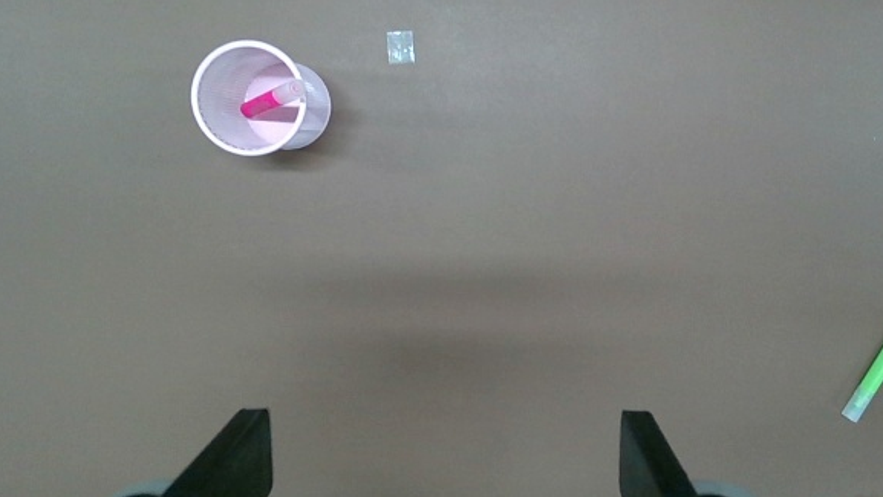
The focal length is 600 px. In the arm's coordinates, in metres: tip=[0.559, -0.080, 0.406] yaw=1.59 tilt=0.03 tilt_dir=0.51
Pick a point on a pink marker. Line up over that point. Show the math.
Pink marker: at (291, 90)
Going straight down, the gripper lands at: (468, 215)
Offset right in the image ~ -0.132 m
Offset up in the image ~ 0.114 m
Image right, in the arm's axes = (cos(yaw), sin(yaw)) = (cos(1.59), sin(1.59)) = (-0.019, 1.000)
Image up, in the arm's axes = (-sin(yaw), cos(yaw)) = (-1.000, -0.019)
Move = offset right * image right + offset up * image up = -0.132 * (-0.019, 1.000) + 0.114 * (-1.000, -0.019) = (-0.111, -0.134) m
Goal = tip + move = (0.559, -0.080) + (-0.111, -0.134) = (0.448, -0.214) m
Length of the move = sqrt((-0.111)**2 + (-0.134)**2) = 0.174 m
Lined up before moving (within 0.02 m)? 0.174 >= 0.02, so no
